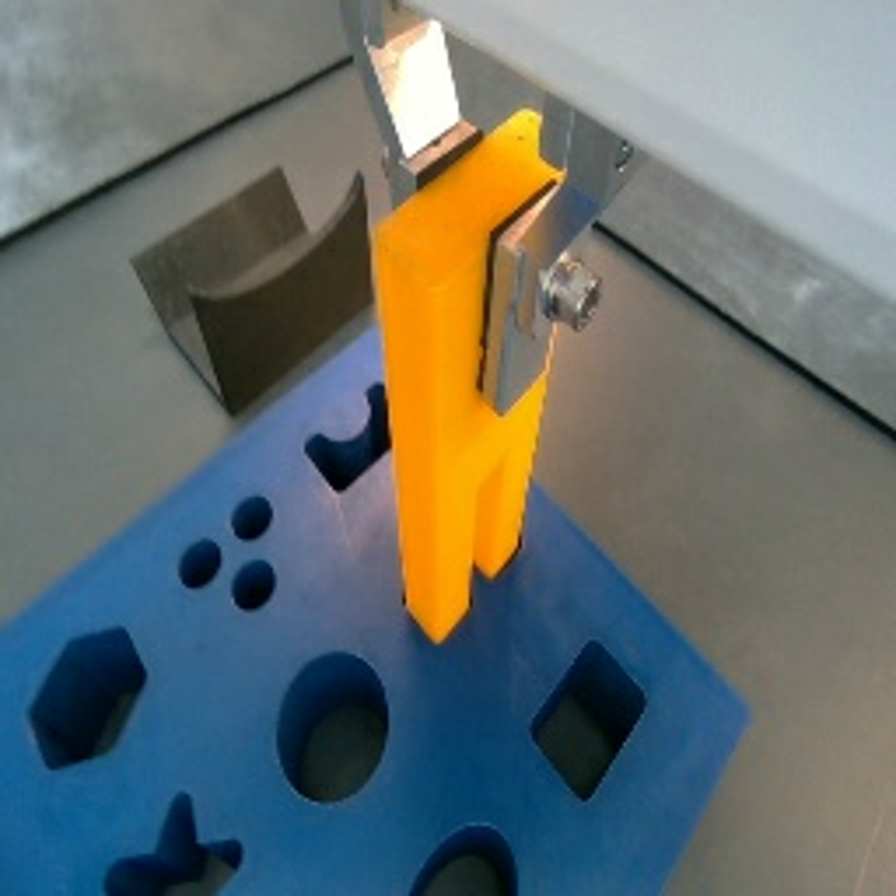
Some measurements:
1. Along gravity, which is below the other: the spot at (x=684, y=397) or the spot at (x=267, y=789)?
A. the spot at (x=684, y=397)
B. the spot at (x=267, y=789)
A
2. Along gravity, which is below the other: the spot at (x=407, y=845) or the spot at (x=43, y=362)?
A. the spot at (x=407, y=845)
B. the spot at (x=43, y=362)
B
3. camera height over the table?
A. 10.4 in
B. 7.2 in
A
